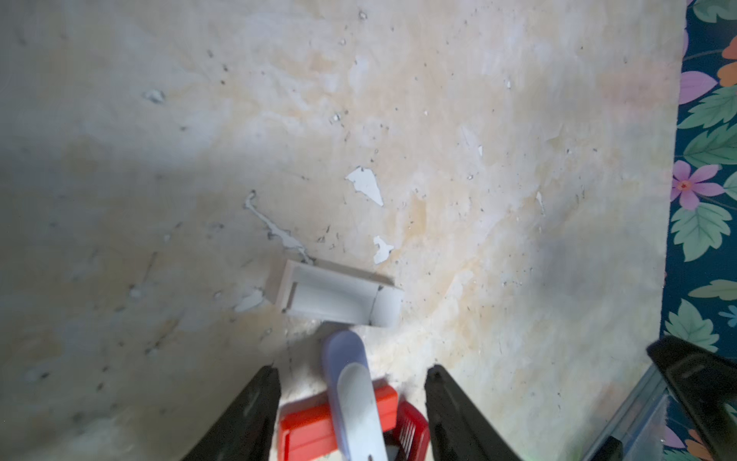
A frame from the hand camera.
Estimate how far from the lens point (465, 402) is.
74 millimeters

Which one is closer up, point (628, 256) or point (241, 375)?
Point (241, 375)

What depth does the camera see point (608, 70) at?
228 millimeters

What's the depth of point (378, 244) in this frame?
119 millimeters

